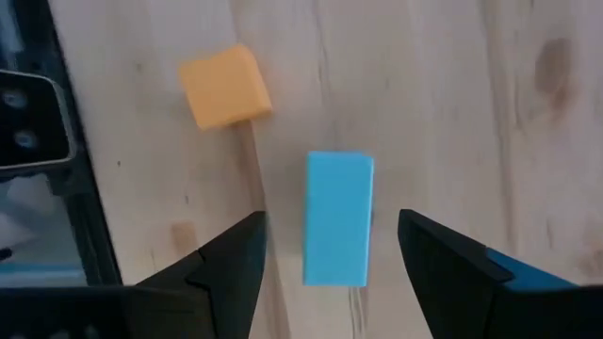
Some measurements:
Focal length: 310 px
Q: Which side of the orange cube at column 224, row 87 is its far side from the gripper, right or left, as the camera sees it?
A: left
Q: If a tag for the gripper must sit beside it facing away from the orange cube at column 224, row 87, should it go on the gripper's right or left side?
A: right
